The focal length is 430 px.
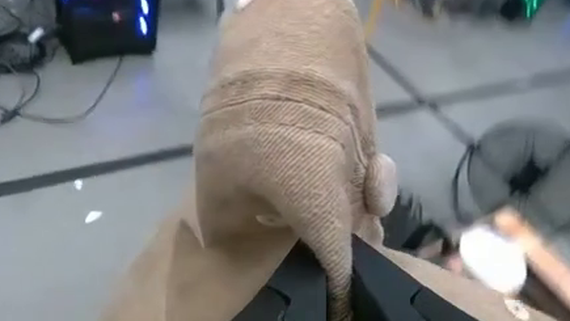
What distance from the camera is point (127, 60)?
8.114 ft

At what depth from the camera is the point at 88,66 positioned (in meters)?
2.34

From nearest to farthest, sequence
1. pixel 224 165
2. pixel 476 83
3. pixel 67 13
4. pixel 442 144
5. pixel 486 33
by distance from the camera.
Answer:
pixel 224 165 < pixel 67 13 < pixel 442 144 < pixel 476 83 < pixel 486 33

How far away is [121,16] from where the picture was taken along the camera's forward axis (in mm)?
2293

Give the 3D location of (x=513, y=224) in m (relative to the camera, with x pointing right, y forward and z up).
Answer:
(0.496, 0.911, -0.140)

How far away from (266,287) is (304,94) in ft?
0.13

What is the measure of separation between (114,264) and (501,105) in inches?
121.31

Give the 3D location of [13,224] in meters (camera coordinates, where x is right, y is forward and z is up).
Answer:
(-1.007, 1.562, -0.239)

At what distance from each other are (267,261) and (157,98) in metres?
2.32

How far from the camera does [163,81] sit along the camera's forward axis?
2407mm

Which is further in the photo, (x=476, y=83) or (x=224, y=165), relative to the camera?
(x=476, y=83)

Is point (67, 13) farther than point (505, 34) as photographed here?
No

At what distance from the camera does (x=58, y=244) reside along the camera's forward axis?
1.56 m

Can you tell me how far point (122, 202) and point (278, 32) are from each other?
1.81 metres

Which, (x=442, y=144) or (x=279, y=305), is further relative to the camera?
(x=442, y=144)

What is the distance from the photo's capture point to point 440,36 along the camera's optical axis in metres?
4.04

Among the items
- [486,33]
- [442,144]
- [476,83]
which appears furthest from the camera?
[486,33]

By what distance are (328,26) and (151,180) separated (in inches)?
74.68

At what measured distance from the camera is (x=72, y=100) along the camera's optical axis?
2111mm

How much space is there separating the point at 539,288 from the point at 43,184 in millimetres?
1741

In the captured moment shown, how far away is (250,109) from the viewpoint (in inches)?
3.43

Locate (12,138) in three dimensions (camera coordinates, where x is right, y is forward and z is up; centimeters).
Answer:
(-118.6, 184.3, 9.6)

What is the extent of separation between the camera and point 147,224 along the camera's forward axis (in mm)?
1716
